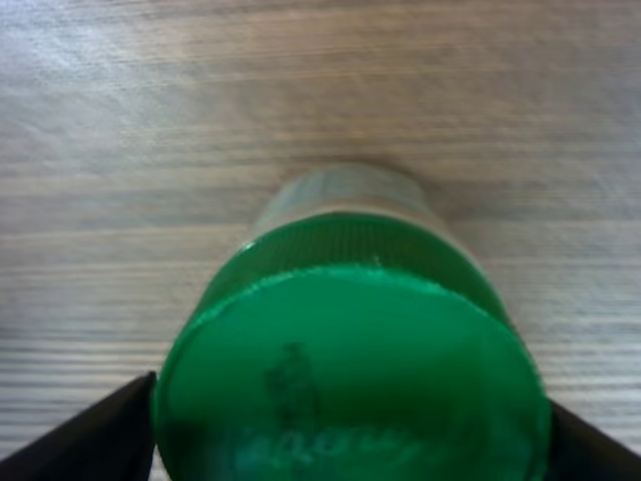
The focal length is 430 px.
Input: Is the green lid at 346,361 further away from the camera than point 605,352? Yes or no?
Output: No.
